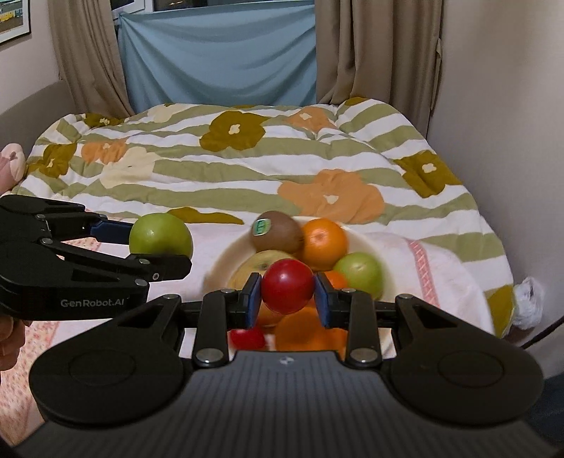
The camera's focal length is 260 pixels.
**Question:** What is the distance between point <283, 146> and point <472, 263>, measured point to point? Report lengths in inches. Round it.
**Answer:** about 25 in

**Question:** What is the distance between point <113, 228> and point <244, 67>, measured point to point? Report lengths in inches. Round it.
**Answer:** about 54 in

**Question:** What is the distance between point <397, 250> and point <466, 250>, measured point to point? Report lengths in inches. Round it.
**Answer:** about 13 in

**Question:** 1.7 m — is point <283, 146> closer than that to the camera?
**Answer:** yes

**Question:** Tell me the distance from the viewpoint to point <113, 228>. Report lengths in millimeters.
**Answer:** about 177 mm

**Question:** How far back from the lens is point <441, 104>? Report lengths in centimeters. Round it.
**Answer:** about 106 cm

